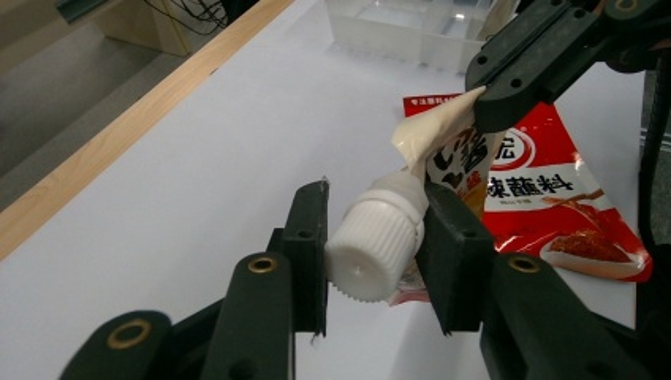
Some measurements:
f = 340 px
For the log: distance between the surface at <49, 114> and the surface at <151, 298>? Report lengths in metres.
Looks like 1.617 metres.
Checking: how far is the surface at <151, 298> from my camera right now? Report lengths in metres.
It's 0.285 metres away.
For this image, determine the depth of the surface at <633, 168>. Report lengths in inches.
Approximately 12.4 inches.
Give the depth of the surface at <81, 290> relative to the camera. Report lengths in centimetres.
Its depth is about 29.5 centimetres.
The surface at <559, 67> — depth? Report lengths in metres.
0.109 metres from the camera.
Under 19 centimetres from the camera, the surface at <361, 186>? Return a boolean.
False
